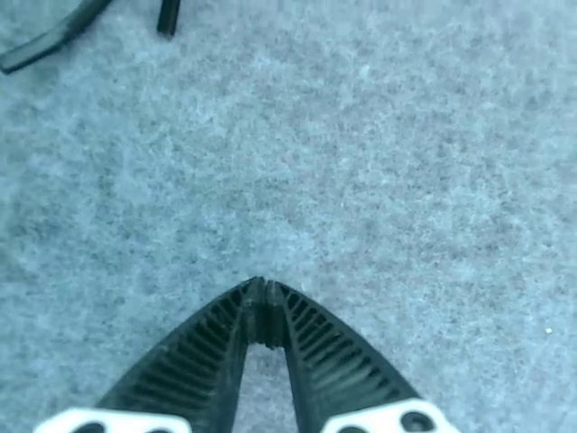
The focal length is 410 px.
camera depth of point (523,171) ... 0.139 metres
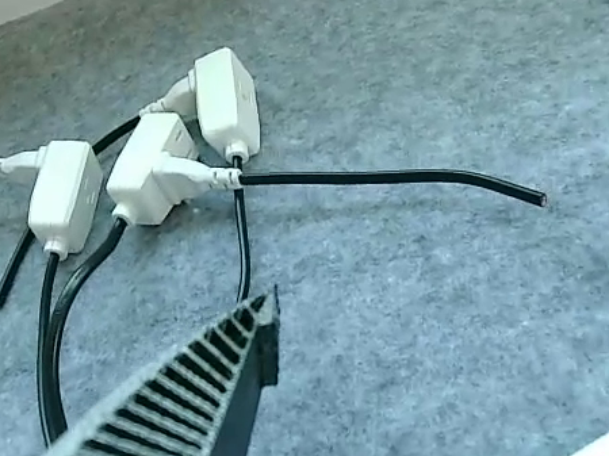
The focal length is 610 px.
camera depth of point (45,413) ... 0.225 metres
